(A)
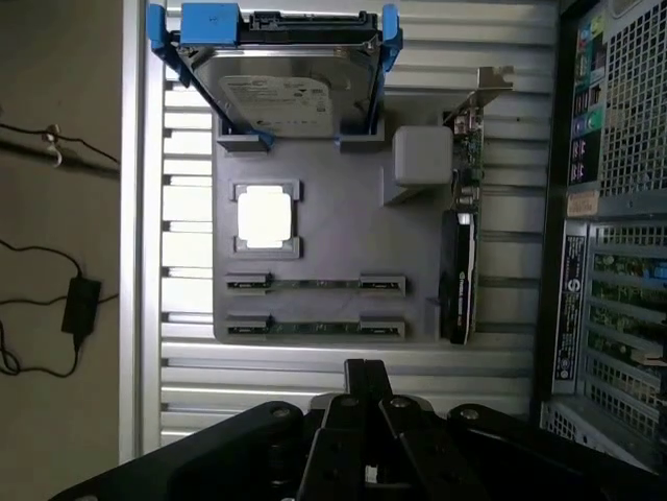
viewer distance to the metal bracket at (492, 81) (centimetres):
21.8
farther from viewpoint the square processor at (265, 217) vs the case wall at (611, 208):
square processor
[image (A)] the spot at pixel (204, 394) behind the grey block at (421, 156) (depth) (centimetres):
15.9
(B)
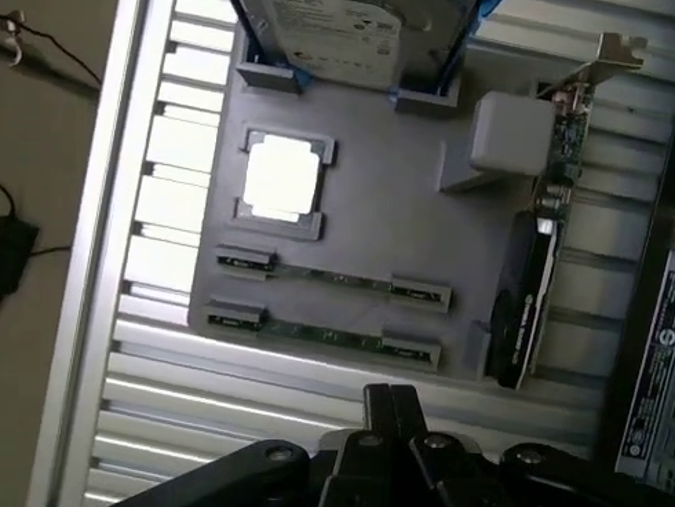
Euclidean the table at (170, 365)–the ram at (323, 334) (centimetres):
10.6
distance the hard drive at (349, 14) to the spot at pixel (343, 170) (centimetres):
12.1
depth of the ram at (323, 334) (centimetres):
34.5
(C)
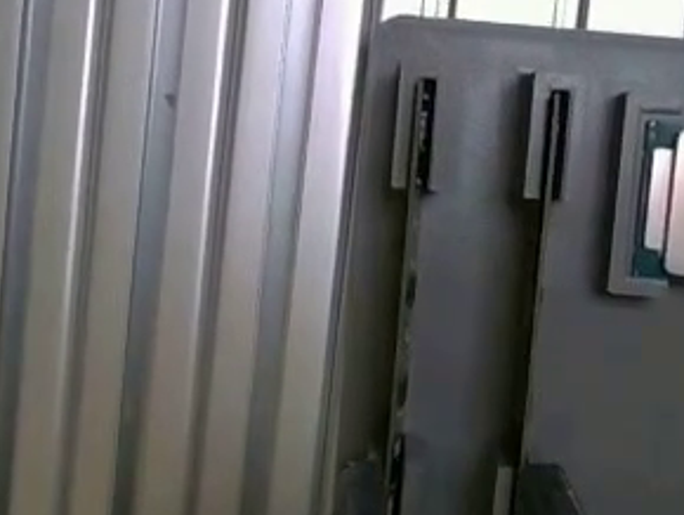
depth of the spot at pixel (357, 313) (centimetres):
28.3
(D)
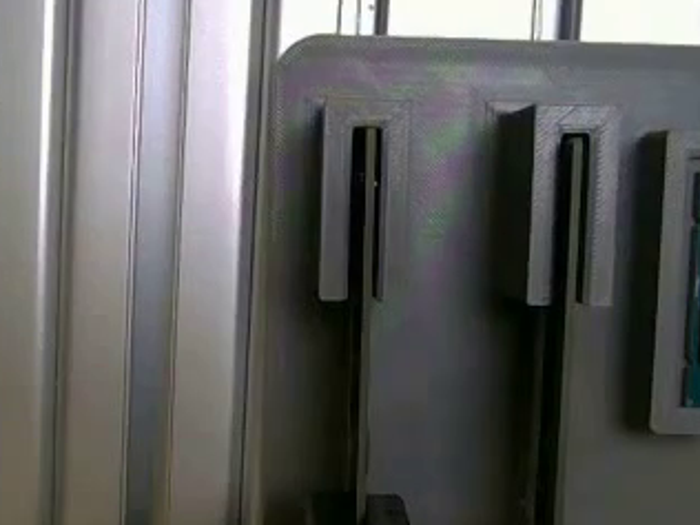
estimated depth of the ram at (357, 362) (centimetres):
16.8
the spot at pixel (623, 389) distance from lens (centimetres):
17.8
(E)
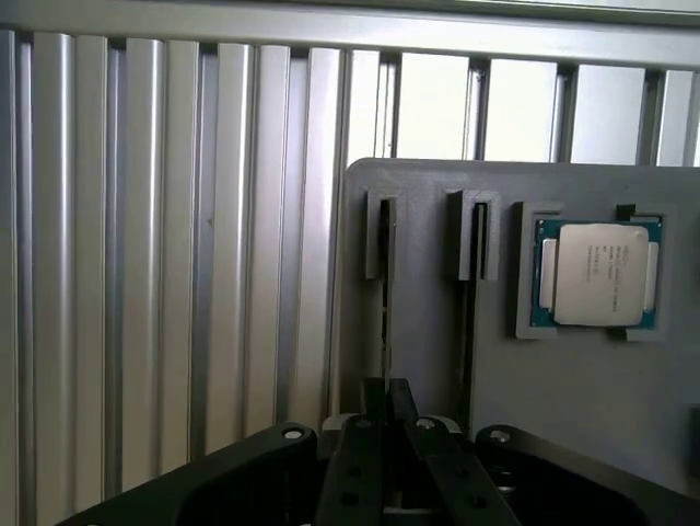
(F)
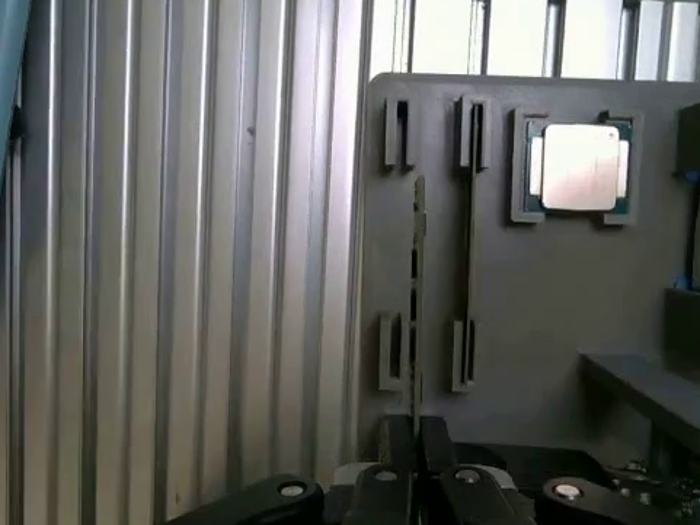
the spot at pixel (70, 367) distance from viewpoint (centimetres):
31.1
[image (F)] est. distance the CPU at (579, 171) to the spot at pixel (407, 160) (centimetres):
8.5
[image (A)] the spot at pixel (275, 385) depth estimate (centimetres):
35.9
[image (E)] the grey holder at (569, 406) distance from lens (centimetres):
19.2
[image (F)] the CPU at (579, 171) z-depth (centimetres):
28.0
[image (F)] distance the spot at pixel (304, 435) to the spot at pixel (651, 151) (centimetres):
23.7
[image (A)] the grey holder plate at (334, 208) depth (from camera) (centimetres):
34.1
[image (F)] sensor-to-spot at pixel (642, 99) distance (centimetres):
29.1
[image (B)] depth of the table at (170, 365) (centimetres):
36.1
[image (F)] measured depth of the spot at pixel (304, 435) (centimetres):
31.2
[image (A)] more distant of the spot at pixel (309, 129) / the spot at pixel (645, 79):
spot at pixel (309, 129)
